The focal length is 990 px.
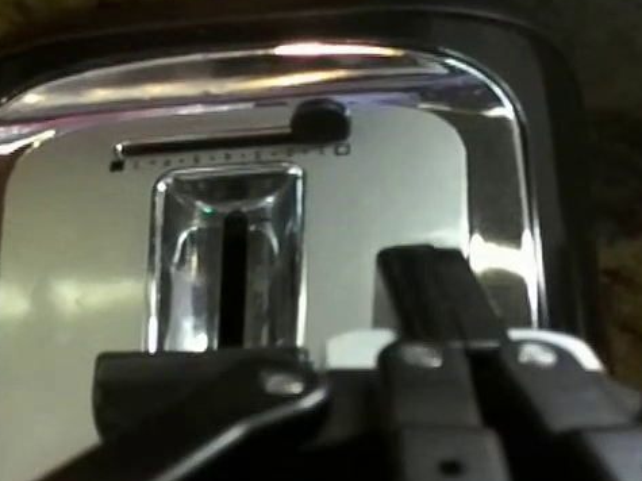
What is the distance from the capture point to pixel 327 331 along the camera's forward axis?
0.648ft

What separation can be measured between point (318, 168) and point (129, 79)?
5.2 centimetres

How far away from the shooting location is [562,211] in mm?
220

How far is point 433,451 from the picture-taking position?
101 millimetres

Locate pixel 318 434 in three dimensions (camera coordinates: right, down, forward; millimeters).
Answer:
(-1, 24, 122)

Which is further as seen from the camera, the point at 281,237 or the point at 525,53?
the point at 525,53

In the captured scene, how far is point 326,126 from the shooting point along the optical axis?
0.739ft

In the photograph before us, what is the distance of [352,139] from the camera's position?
0.22 metres

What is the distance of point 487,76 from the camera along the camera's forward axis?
233 mm

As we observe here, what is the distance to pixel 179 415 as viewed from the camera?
11.4 cm

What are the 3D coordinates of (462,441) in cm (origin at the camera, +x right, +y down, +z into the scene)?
(1.4, 2.1, 10.4)

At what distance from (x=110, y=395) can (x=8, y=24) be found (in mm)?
144

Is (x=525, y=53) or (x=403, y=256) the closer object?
(x=403, y=256)

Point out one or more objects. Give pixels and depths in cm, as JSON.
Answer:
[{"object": "slider knob", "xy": [318, 123], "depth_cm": 22.6}, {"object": "lever", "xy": [146, 380], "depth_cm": 16.4}]

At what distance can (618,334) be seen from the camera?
39.0cm

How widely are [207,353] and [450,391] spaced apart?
0.187 feet

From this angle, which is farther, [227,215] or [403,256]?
[227,215]

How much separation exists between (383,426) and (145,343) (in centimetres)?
9.4
